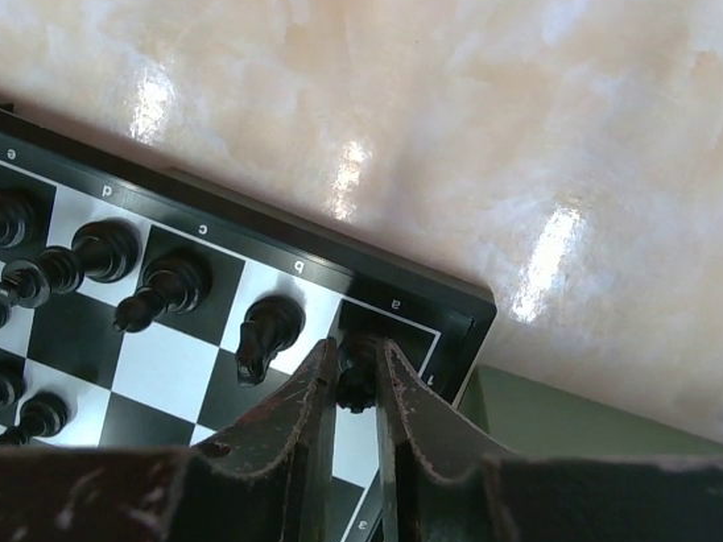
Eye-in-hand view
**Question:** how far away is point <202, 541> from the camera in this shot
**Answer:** 0.035 m.

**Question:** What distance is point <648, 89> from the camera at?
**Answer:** 0.150 m.

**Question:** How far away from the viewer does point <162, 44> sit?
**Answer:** 0.162 m.

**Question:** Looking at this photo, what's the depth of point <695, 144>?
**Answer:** 0.152 m.

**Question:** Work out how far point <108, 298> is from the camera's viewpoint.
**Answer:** 0.169 m.

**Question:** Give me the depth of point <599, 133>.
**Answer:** 0.155 m.

